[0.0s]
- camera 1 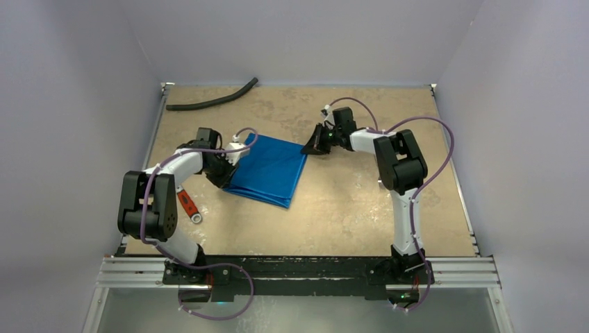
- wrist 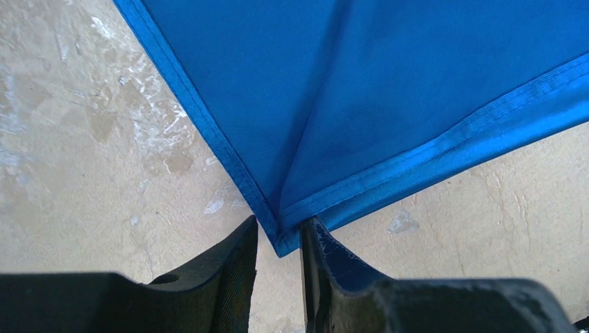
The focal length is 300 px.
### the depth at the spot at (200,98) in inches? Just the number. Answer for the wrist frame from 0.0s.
5.1

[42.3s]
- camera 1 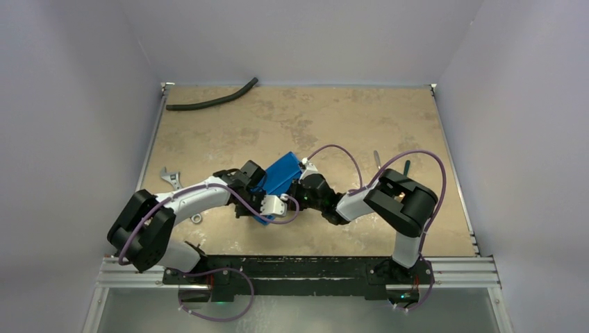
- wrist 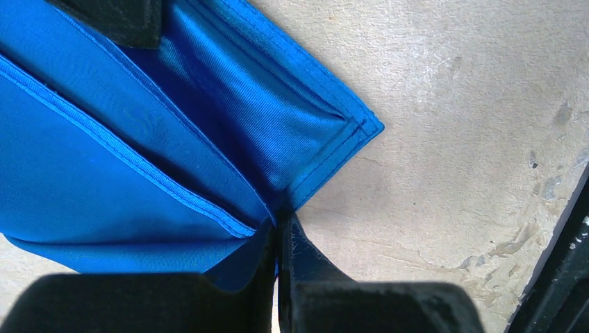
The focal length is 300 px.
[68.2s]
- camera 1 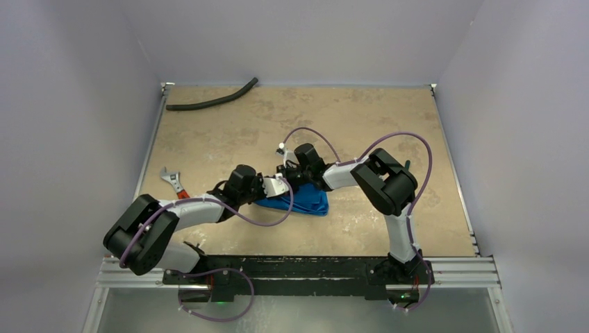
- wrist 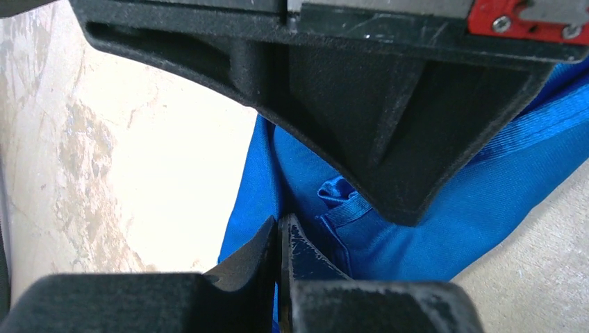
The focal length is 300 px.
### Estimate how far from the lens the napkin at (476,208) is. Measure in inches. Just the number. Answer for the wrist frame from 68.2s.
4.4

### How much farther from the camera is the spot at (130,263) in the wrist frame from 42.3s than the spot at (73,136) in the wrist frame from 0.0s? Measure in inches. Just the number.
0.8

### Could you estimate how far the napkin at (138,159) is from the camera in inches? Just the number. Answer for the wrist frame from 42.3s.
5.2

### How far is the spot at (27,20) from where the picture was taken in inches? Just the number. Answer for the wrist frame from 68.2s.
11.2

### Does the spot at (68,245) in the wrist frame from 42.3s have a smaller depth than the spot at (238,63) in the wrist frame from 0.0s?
no

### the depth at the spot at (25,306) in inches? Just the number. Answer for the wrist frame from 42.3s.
1.3

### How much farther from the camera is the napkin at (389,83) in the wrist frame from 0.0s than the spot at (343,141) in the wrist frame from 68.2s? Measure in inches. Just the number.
1.7

